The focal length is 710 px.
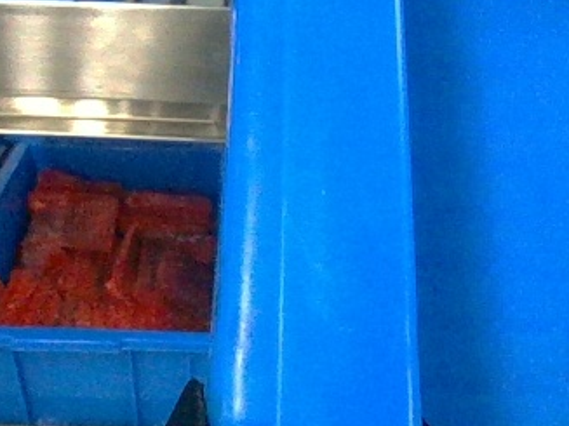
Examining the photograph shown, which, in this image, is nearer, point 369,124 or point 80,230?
point 369,124

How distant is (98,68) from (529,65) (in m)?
0.315

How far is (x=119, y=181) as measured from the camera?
110.6 cm

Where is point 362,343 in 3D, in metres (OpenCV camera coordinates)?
(0.008, 0.013, 0.072)

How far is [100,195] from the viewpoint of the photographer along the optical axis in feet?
3.482

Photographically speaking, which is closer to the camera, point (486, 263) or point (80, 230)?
point (486, 263)

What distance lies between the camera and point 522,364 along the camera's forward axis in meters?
0.233

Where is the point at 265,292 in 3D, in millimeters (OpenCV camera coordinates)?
(-2, 9, 77)

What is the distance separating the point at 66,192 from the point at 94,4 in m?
0.641

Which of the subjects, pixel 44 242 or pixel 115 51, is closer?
pixel 115 51

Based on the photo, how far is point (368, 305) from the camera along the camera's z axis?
0.074 m

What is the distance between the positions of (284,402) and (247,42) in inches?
1.75

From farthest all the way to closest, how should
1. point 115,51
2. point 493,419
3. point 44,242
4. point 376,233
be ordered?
point 44,242 → point 115,51 → point 493,419 → point 376,233

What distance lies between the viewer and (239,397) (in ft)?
0.244

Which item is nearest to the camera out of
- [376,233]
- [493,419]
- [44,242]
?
[376,233]

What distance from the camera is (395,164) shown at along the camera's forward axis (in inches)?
3.14

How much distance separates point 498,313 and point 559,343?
0.022 metres

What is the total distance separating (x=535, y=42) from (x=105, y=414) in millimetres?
701

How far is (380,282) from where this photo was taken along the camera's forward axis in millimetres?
74

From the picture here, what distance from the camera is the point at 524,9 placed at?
0.289 meters

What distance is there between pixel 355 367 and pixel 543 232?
20.0 cm

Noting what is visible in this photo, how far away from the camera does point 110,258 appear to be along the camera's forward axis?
994 millimetres

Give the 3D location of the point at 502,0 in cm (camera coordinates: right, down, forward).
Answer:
(8.6, -8.5, 29.0)
